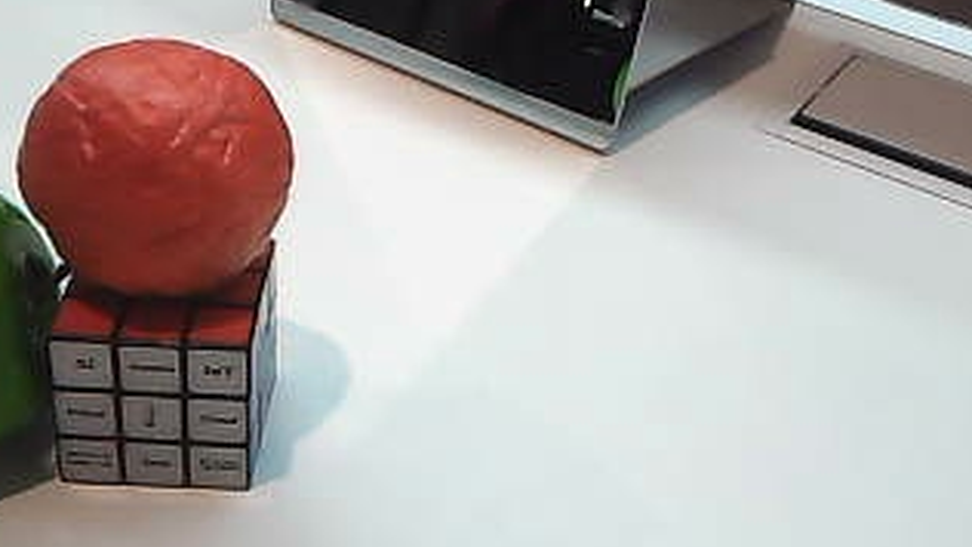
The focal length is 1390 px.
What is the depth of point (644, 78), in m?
0.658
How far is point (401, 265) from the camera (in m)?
0.545
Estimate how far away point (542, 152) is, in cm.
62.8
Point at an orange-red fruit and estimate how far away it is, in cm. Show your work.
Pixel: (152, 149)
Endpoints: (19, 169), (290, 169)
Apparent span = 290 - 19 = 271 px
Actual span ≈ 7.5 cm
Distance = focal length × actual span / apparent span = 1390 × 7.5 / 271 = 38.5 cm
